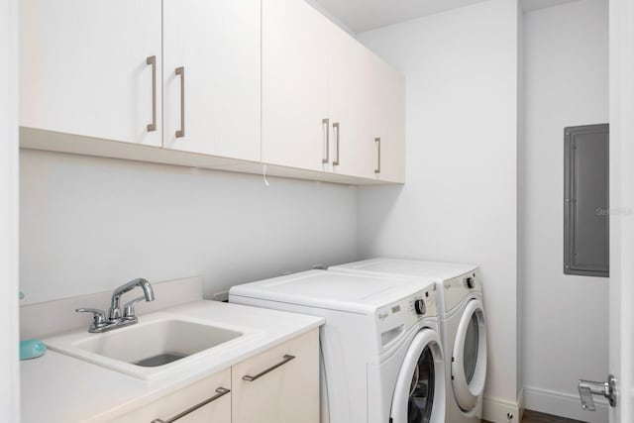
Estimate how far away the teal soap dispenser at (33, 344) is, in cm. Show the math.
Endpoints: (21, 291), (21, 360)
True size ~ 18.6 cm
Apparent size = 360 - 291 = 69 px
Focal length ~ 410 px
Distance from the camera = focal length * true size / apparent size = 410 * 18.6 / 69 = 110.5 cm
